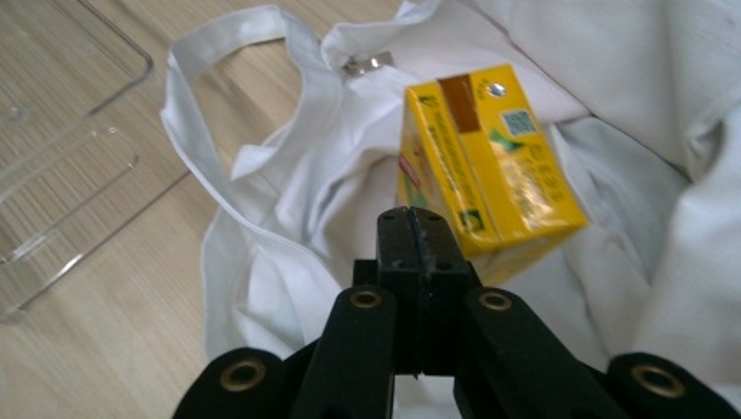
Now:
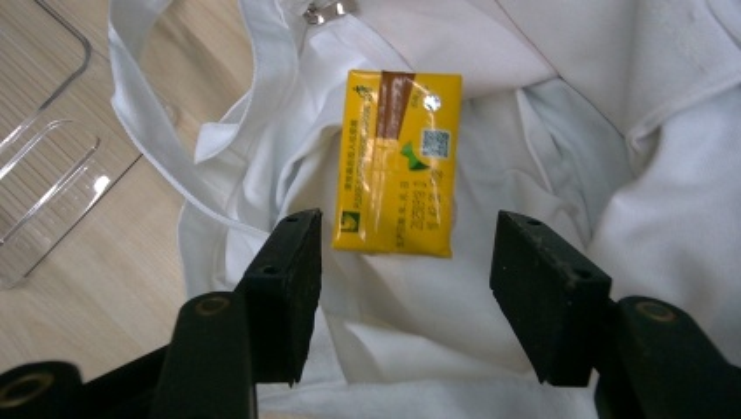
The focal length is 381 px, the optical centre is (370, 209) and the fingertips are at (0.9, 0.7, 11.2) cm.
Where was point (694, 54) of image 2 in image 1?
out of view
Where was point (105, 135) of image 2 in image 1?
[145, 153]
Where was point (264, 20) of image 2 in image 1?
[310, 61]
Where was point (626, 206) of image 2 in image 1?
[697, 207]
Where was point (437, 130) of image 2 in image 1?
[514, 110]
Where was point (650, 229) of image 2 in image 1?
[735, 229]
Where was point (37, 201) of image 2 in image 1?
[50, 223]
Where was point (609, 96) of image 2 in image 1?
[647, 122]
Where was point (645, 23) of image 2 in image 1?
[682, 35]
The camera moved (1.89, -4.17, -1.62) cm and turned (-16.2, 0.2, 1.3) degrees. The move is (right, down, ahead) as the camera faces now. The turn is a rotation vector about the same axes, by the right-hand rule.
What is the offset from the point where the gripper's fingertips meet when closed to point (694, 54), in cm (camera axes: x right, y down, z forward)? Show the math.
Same point in image 1: out of view, so can't triangulate
Estimated depth ≈ 13.1 cm
Right of the camera ≈ 11.3 cm
Down from the camera ≈ -5.4 cm
Offset = (right, down, depth) - fingertips = (11.3, -5.4, 13.1) - (0.9, 0.7, 11.2) = (10.4, -6.1, 1.9) cm
Would closing now pinch that exact spot? no
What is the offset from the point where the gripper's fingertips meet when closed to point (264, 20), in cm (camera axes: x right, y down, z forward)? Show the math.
Same point in image 1: (310, 61)
Lens distortion: small
Corrected for the turn = (310, 61) rotated by (16.2, -0.2, -1.3) degrees = (293, -81)
Shift in y = -81 - 20 = -101 px
Pixels from centre = -81 - 209 = -290 px
Depth = (focal length * move down - pixels from centre * move ahead) / shift = (381 * (-4.17) - (-290) * (-1.62)) / (-101) = (-1588.77 - 469.8) / (-101) = -2058.57 / (-101) = 20.4 cm
Right of the camera = (x - centre x) * depth / focal length = (264 - 370) * 20.4 / 381 = -5.7 cm
Down from the camera = (y - centre y) * depth / focal length = (20 - 209) * 20.4 / 381 = -10.1 cm
Offset = (right, down, depth) - fingertips = (-5.7, -10.1, 20.4) - (0.9, 0.7, 11.2) = (-6.6, -10.8, 9.2) cm
Would closing now pinch that exact spot? no
